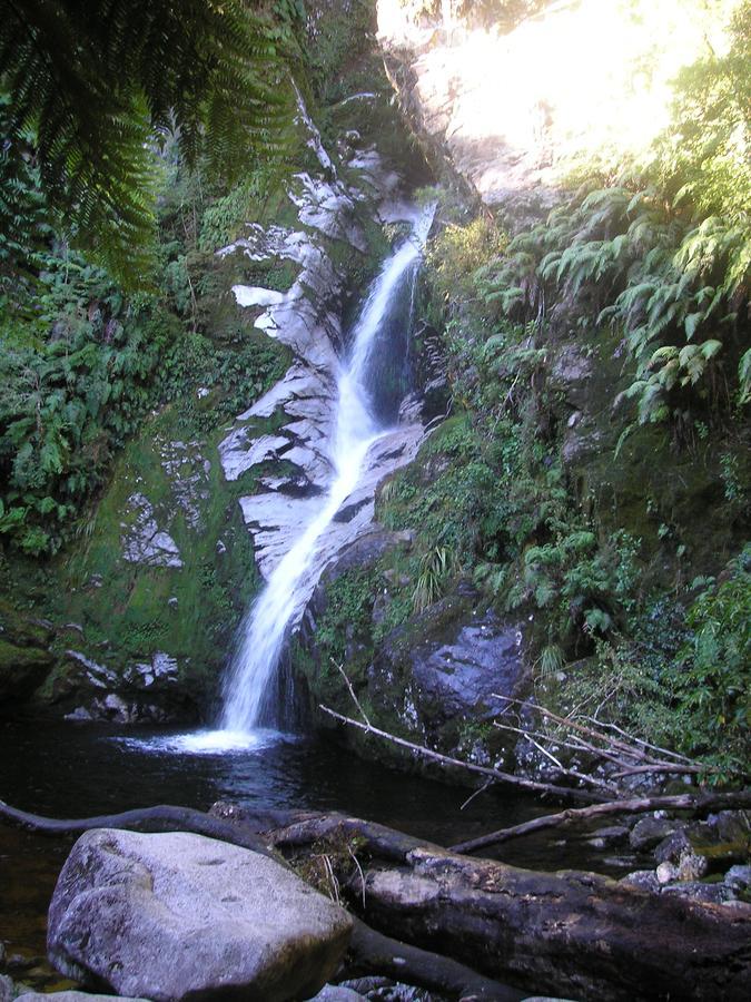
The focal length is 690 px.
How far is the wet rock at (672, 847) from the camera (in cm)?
485.9
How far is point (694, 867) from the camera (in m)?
4.516
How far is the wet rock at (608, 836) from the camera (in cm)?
561.5
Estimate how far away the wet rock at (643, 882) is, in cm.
458.0
